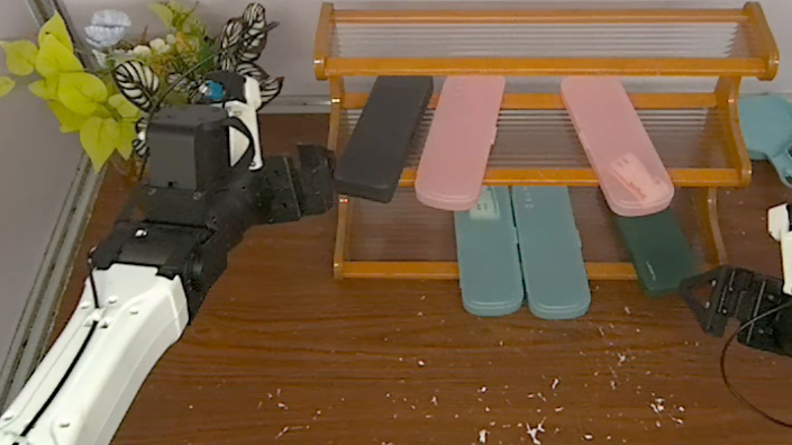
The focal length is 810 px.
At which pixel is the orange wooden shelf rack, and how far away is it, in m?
(610, 138), 0.960 m
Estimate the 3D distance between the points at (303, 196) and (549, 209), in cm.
40.3
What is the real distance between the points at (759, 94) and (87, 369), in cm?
107.1
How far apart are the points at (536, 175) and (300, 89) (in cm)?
29.5
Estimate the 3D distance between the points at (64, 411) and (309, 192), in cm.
33.4
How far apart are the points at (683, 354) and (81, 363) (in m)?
0.702
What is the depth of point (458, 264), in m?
1.012
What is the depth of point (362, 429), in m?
0.918
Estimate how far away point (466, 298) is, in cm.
97.6
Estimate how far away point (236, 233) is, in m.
0.705
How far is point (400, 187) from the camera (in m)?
0.936
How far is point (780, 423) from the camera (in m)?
0.712
